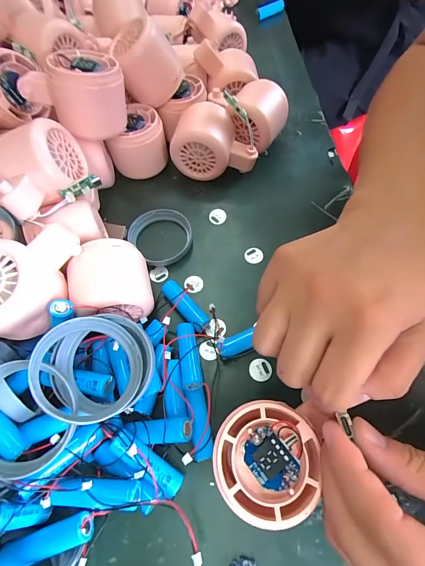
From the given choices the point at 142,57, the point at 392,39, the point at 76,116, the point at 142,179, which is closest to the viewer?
the point at 76,116

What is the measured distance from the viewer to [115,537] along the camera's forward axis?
182 millimetres

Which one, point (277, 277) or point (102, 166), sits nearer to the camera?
point (277, 277)

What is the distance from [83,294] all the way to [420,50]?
0.310 m

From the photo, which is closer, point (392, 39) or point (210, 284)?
point (210, 284)

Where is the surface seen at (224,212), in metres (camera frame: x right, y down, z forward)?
(0.012, -0.069, 0.293)

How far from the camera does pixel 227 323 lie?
0.244 metres

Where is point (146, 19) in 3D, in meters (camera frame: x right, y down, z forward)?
(-0.058, -0.232, 0.264)

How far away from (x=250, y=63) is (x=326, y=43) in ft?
1.478

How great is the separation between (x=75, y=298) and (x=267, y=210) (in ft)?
0.621

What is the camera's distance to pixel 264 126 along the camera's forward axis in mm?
300

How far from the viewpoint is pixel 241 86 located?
32.5 centimetres

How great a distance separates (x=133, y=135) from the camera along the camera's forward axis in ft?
0.917

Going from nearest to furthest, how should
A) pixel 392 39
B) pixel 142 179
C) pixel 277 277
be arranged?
pixel 277 277 < pixel 142 179 < pixel 392 39

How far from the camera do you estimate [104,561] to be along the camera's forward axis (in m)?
0.176

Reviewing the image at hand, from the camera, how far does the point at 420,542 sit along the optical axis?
102 millimetres

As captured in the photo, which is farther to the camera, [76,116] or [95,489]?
[76,116]

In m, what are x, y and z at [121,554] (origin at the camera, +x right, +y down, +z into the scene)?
(-0.054, 0.161, 0.178)

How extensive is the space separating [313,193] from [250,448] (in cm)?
23.9

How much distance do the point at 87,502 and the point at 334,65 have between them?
2.503ft

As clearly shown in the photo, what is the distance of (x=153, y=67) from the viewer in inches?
11.00

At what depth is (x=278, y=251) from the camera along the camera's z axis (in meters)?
0.169

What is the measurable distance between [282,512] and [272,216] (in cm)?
22.6
